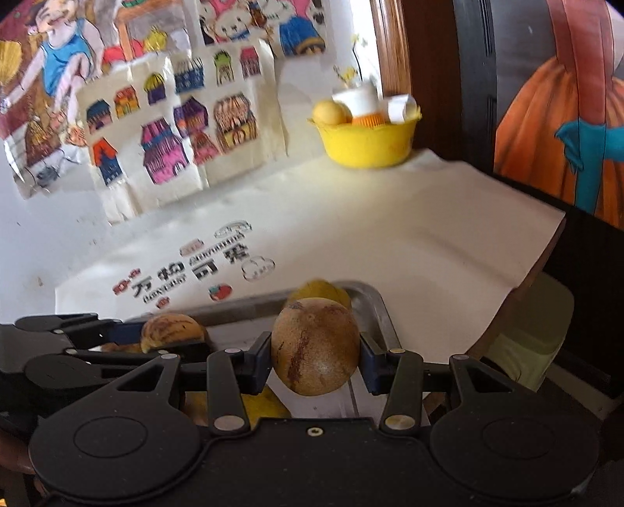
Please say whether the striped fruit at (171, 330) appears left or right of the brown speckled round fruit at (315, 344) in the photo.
left
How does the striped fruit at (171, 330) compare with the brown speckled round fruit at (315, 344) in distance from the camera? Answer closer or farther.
farther
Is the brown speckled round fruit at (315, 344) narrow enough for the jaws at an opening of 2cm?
No.
